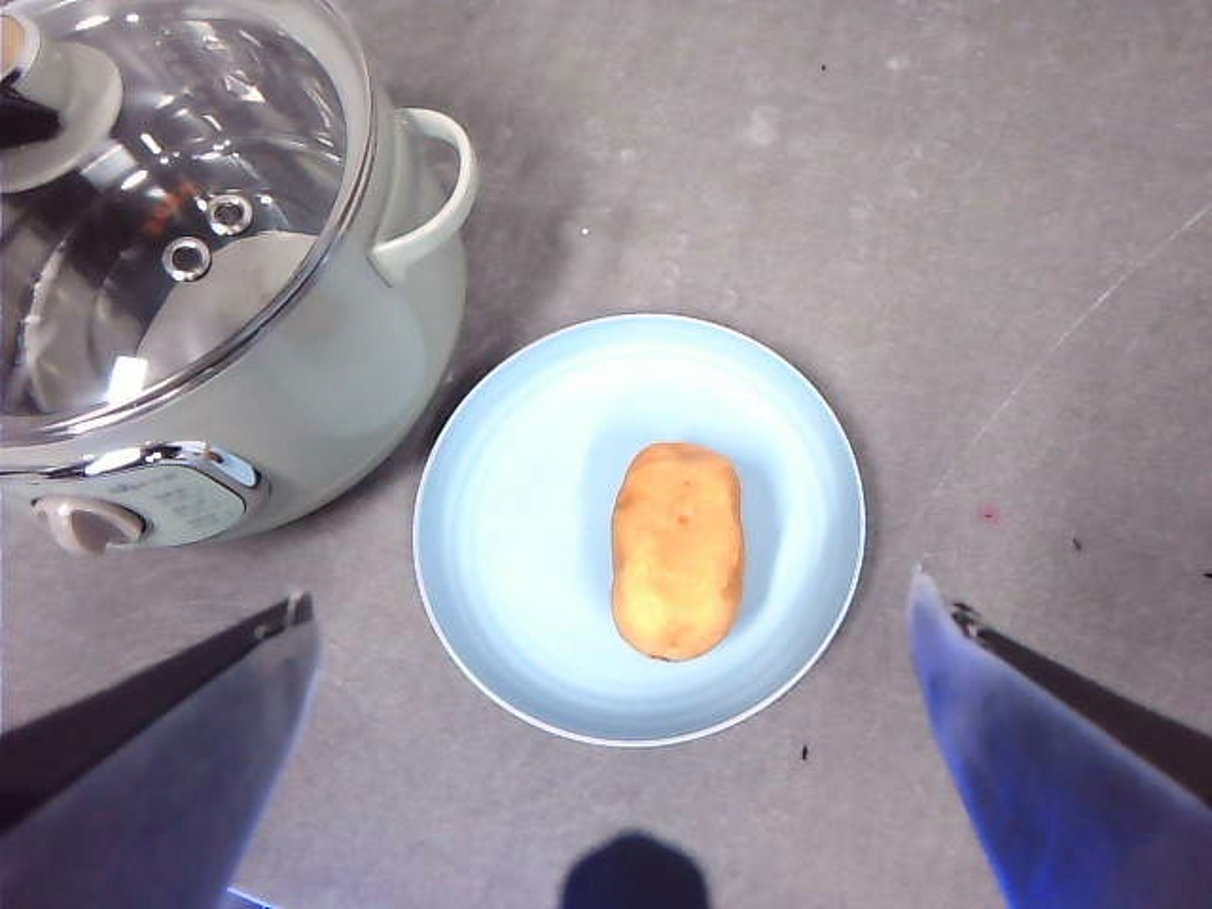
Question: If a short strip of tape had to go all the way around its width, which is it less likely to reach around, the potato or the plate @ (514, 533)?
Answer: the plate

Question: When packing a bag, which of the plate @ (514, 533) or the potato is the bulkier item to fit in?
Answer: the plate

